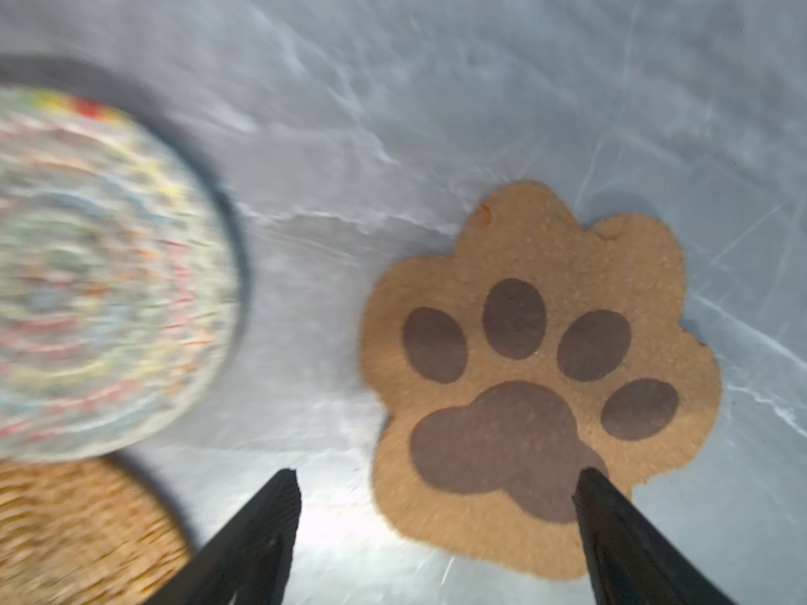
measured depth of the paw-print coaster located at column 536, row 368	11.1cm.
the paw-print coaster located at column 536, row 368 est. width	12.3cm.
Distance (the multicoloured woven round located at column 106, row 278, the paw-print coaster located at column 536, row 368)	13.9cm.
distance camera to the multicoloured woven round located at column 106, row 278	10.6cm.
